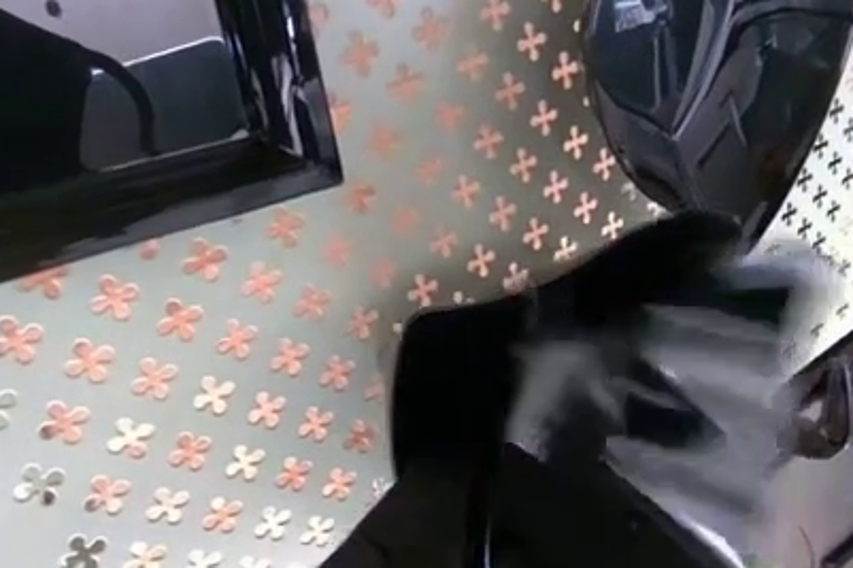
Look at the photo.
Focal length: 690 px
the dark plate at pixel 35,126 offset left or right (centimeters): 6 to the left
